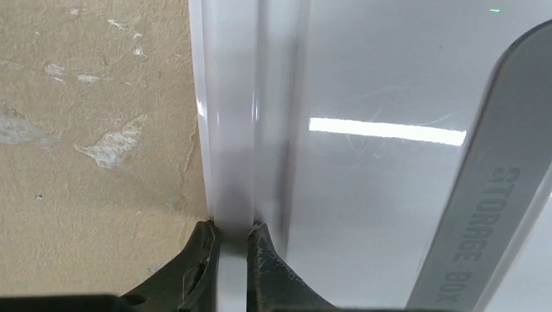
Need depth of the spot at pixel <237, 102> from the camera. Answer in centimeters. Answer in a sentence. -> I'd estimate 12.6 cm.
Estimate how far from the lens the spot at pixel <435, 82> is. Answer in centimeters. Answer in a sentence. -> The spot at pixel <435, 82> sits about 12.8 cm away.
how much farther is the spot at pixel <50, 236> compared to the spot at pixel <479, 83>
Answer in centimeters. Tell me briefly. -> Something like 2.4 cm.
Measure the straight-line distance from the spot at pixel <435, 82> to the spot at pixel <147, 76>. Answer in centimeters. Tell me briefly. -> Looks like 10.0 cm.
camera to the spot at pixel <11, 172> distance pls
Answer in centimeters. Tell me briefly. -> Roughly 13.5 cm from the viewpoint.
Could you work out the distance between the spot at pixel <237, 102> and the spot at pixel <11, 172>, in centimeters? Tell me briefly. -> About 9.6 cm, straight-line.
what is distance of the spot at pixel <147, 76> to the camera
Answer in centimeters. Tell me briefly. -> Close to 12.3 cm.
